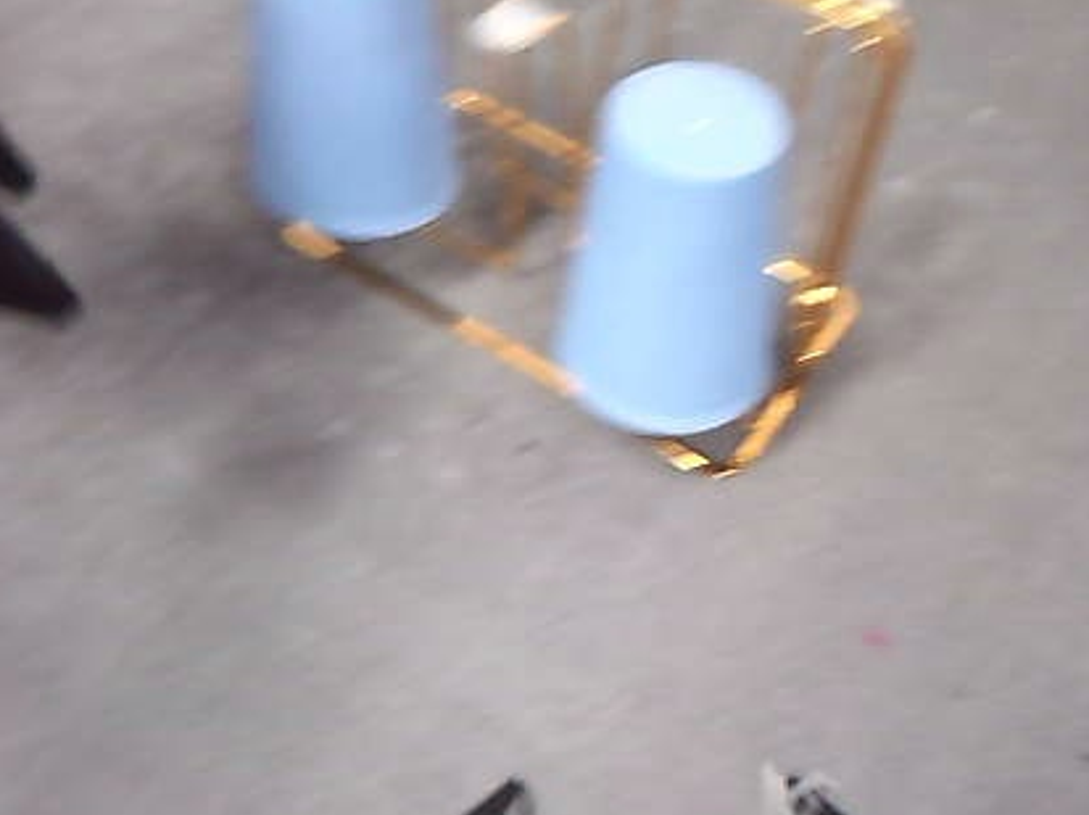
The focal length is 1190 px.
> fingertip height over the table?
To bring its tips level with the table, the hand must descend 0.259 m.
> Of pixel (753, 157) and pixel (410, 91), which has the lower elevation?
Of pixel (753, 157) and pixel (410, 91), pixel (410, 91) is lower.
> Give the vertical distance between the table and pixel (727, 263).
Relative to the table, the height of pixel (727, 263) is 0.113 m.
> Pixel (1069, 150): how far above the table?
Measured up from the table, pixel (1069, 150) is at 0.000 m.
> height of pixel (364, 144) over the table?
Measured up from the table, pixel (364, 144) is at 0.086 m.
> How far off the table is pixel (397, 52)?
Relative to the table, the height of pixel (397, 52) is 0.117 m.
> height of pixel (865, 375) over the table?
Relative to the table, the height of pixel (865, 375) is 0.000 m.
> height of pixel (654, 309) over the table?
Relative to the table, the height of pixel (654, 309) is 0.094 m.
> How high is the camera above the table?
The camera is 0.385 m above the table.
